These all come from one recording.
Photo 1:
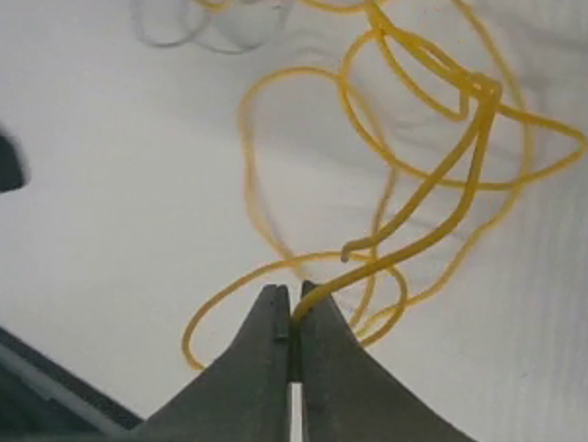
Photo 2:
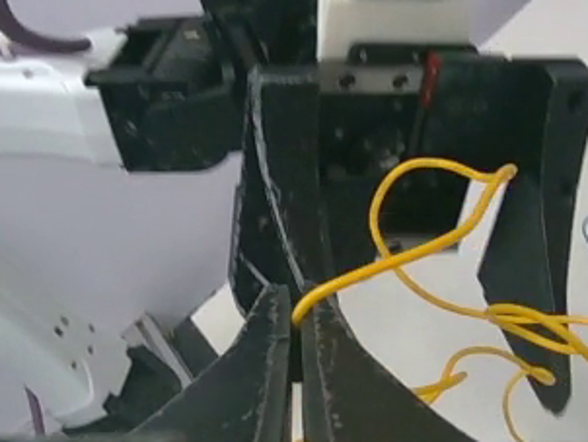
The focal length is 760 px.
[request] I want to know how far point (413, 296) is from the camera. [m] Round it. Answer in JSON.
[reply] {"estimate_m": 0.69}
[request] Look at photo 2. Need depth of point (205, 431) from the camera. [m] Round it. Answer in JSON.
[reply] {"estimate_m": 0.08}
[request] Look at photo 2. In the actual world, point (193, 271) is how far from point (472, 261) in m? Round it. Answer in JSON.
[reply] {"estimate_m": 0.40}
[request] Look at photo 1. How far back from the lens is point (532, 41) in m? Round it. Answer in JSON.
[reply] {"estimate_m": 0.18}
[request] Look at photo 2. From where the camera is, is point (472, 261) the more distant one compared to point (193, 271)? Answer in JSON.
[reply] {"estimate": false}
